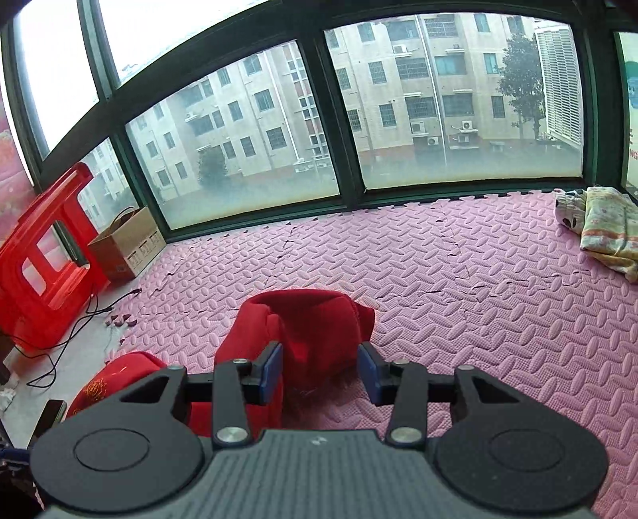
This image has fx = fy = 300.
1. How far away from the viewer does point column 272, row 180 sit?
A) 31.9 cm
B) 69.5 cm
B
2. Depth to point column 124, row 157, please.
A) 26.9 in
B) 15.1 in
A
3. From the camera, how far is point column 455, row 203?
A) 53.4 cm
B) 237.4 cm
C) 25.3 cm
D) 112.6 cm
A
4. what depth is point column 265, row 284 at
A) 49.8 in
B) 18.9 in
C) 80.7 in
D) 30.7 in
B
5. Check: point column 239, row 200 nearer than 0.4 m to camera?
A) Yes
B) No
B
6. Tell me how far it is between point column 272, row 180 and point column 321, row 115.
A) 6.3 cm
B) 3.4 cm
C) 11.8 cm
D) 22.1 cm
D
